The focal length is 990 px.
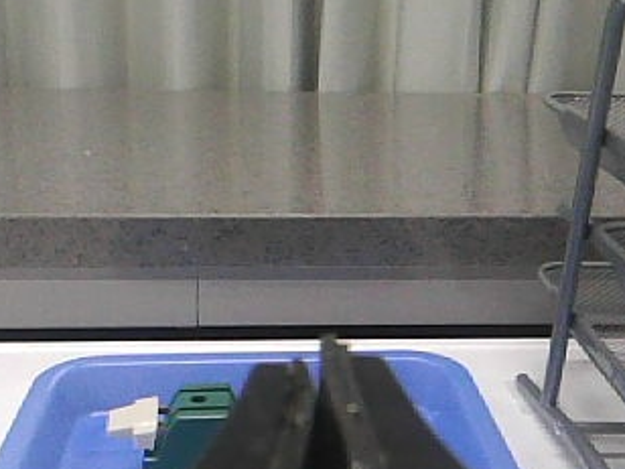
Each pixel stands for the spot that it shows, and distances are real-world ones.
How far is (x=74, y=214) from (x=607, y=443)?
39.1cm

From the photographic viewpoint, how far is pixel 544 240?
2.419 ft

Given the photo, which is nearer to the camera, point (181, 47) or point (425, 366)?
point (425, 366)

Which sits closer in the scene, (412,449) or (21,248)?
(412,449)

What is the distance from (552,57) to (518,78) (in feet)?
0.163

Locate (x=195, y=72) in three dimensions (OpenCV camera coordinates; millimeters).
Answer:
(-148, -206, 1253)

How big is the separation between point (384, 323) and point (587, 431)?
20.2 centimetres

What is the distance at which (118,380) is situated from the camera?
62.5 centimetres

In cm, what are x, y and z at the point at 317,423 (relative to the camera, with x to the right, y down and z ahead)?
(0.1, 2.2, 11.6)

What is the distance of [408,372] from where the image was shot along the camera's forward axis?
2.100ft

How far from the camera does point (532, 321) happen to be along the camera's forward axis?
765 mm

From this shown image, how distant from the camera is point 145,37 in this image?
1253 millimetres

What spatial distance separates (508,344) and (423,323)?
6.5 cm

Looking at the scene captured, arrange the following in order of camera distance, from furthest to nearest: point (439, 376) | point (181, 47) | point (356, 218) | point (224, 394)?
1. point (181, 47)
2. point (356, 218)
3. point (439, 376)
4. point (224, 394)

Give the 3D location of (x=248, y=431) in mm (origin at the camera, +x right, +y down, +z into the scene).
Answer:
(-6, 20, 102)

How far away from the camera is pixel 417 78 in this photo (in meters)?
1.256

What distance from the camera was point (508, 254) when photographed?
2.430ft

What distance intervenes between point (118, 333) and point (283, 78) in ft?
1.918

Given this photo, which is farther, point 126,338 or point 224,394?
point 126,338

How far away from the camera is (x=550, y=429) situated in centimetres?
62.5

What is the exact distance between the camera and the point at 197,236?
2.364 ft

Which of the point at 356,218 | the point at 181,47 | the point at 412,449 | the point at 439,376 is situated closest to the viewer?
the point at 412,449
